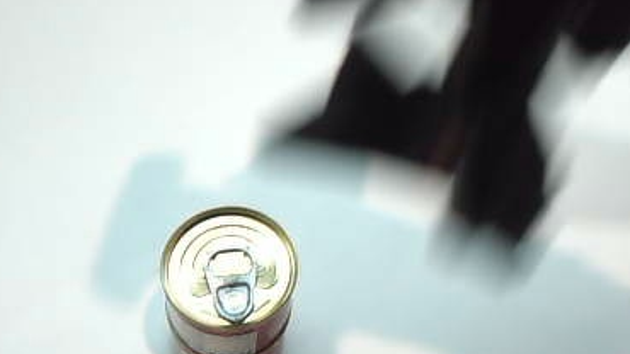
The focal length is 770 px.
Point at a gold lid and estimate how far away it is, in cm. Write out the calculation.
Position in the image: (229, 259)
Endpoints: (162, 269), (297, 269)
Size in the image = 297 − 162 = 135 px
Actual size ≈ 5.4 cm
Depth = focal length × actual size ÷ size in the image = 770 × 5.4 ÷ 135 = 30.8 cm
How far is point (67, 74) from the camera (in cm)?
45.2
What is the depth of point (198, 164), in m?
0.429
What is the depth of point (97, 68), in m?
0.457
